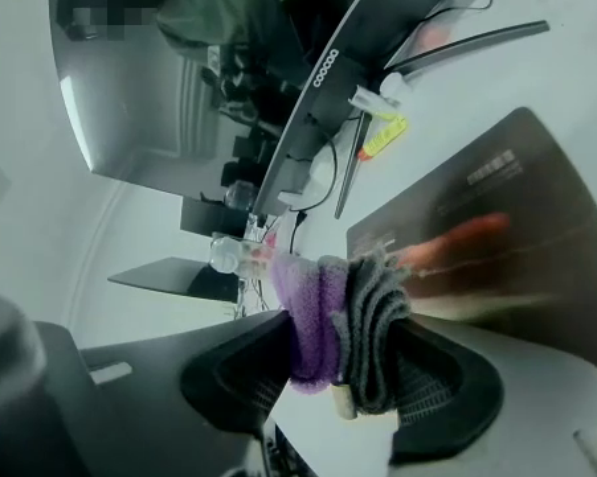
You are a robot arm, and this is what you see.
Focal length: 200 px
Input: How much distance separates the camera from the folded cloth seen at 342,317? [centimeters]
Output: 8.3 cm
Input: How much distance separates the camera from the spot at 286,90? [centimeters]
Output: 18.3 cm
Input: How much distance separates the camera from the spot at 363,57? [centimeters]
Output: 18.8 cm
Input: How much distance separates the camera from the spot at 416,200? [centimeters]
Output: 15.7 cm
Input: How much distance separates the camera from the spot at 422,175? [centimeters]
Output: 15.3 cm
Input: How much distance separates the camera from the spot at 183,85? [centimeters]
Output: 17.7 cm
